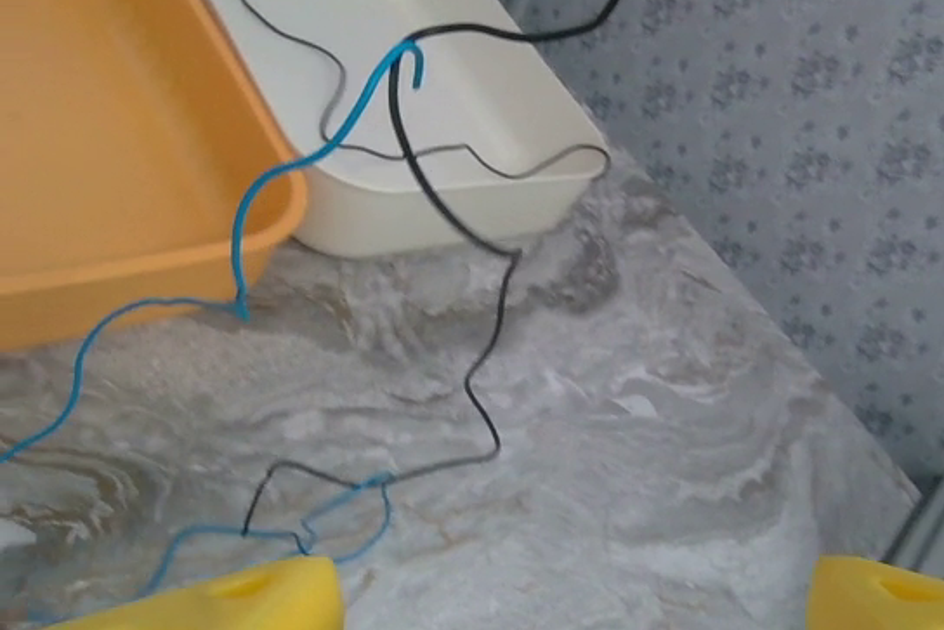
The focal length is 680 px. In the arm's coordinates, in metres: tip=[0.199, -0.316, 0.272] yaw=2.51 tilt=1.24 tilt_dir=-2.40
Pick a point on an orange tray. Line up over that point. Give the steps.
Orange tray: pixel (141, 131)
Where the gripper would land: below the picture
Error right in the picture ≈ -0.171 m
Error up in the picture ≈ 0.337 m
Picture right, in the arm's axes = (cos(yaw), sin(yaw)) = (cos(2.51), sin(2.51)) = (-0.807, 0.590)
Picture up, in the arm's axes = (-sin(yaw), cos(yaw)) = (-0.590, -0.807)
Move = error right · picture right + error up · picture up = -0.171 · (-0.807, 0.590) + 0.337 · (-0.590, -0.807) = (-0.061, -0.373) m
New position = tip + move = (0.199, -0.316) + (-0.061, -0.373) = (0.138, -0.689) m
Distance to move = √((-0.061)² + (-0.373)²) = 0.378 m
Lined up before moving (within 0.02 m)? 0.378 ≥ 0.02, so no
